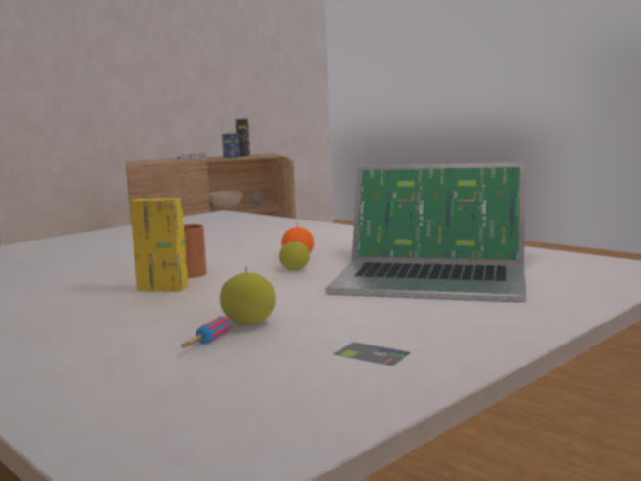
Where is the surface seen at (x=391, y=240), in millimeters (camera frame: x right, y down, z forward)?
(141, 1, 1377)

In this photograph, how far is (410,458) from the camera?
7.654 feet

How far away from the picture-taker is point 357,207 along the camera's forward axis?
1411 millimetres

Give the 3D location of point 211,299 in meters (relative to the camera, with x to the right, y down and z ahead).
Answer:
(-0.188, 0.101, 1.182)

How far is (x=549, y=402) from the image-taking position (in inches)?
108.13

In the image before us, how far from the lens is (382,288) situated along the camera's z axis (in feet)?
3.83

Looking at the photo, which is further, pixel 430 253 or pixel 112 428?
pixel 430 253

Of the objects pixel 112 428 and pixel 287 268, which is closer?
pixel 112 428

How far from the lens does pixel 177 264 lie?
1.23 meters

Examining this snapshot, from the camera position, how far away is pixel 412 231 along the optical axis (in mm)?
1371

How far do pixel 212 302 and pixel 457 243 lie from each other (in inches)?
19.35

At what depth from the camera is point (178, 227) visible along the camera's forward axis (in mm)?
1227

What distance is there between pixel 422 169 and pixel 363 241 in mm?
186

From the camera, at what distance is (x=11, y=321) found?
1089mm

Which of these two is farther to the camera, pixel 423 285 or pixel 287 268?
pixel 287 268

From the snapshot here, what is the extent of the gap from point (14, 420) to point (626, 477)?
2.02 metres

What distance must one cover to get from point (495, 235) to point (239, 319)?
569mm
